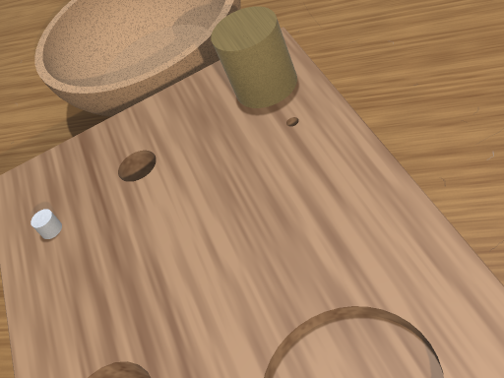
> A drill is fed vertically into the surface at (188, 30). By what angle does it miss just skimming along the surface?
89 degrees
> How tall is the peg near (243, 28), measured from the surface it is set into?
3.2 centimeters
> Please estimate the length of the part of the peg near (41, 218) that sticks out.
0.8 centimeters
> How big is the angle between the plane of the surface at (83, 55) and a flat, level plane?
56 degrees
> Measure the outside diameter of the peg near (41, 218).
1.0 centimeters
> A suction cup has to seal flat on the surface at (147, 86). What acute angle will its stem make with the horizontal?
6 degrees
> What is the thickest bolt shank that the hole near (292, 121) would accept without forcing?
0.5 centimeters
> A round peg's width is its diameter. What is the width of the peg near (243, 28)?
2.8 centimeters
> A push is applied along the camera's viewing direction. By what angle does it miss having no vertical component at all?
45 degrees
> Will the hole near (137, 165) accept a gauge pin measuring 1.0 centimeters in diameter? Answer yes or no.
Yes
